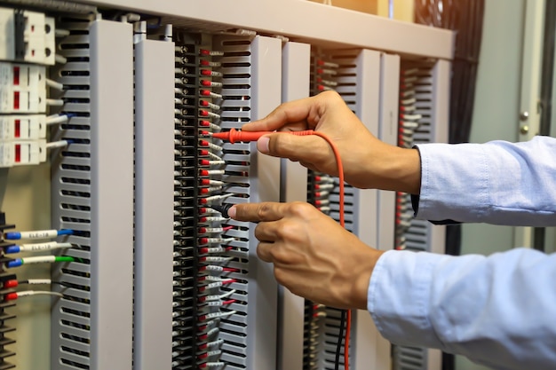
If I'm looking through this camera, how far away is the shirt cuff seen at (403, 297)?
around 97.8 cm
